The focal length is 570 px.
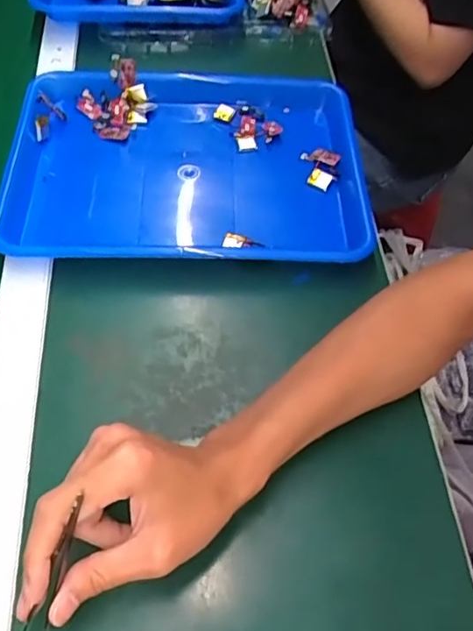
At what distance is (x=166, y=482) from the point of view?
0.32m

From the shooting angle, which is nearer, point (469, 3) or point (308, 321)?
point (308, 321)

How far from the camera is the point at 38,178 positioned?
0.55 metres

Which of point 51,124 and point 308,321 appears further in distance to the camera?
point 51,124

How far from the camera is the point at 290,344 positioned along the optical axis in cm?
47.7

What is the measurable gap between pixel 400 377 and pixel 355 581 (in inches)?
5.62

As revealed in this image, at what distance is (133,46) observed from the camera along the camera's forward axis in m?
0.69

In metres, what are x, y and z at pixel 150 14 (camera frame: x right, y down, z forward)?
(-0.098, -0.343, 0.659)

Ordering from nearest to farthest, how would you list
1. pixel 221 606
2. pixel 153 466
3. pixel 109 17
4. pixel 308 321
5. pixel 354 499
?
pixel 153 466
pixel 221 606
pixel 354 499
pixel 308 321
pixel 109 17

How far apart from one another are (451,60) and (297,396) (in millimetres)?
539

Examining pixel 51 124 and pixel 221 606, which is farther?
pixel 51 124

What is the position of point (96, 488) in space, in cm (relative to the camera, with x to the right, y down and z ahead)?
(-7.3, 9.0, 29.6)

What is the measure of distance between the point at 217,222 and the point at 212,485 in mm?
270

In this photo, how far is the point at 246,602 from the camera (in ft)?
1.20

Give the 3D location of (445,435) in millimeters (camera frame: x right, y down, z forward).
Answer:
(268, 154, 729)

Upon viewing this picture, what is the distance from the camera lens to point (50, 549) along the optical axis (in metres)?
0.29

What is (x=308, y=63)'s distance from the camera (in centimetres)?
73.0

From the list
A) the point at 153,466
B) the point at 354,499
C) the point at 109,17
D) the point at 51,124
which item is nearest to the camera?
the point at 153,466

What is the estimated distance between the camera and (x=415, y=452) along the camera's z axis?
1.368 ft

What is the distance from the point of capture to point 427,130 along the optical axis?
87.7 centimetres

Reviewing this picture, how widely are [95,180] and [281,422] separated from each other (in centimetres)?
31.2

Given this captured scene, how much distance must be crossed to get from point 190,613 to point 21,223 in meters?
0.34

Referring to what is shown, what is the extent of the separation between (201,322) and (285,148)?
226 mm
